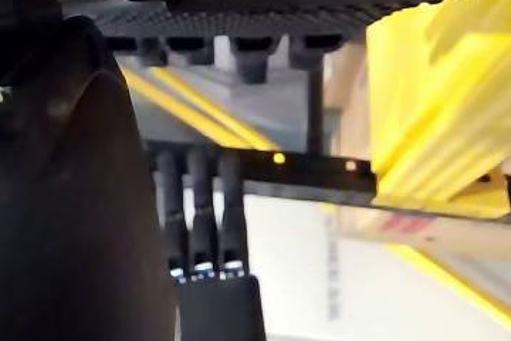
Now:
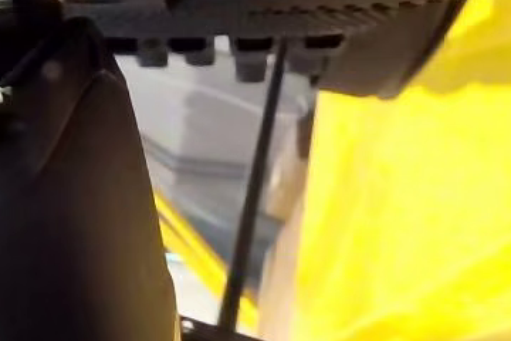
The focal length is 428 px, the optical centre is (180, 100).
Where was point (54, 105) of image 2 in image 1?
on the gripper
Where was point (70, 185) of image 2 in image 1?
on the gripper
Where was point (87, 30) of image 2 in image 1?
on the gripper
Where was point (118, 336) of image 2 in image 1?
on the gripper
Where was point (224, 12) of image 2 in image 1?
on the gripper
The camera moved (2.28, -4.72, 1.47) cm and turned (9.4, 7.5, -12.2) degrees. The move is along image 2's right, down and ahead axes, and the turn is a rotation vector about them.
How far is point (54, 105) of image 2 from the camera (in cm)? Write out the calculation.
Match in image 1: it moves with the camera, so can't triangulate
Estimated depth: about 6.0 cm
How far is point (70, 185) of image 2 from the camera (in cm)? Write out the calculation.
Match in image 1: it moves with the camera, so can't triangulate
Estimated depth: about 6.1 cm
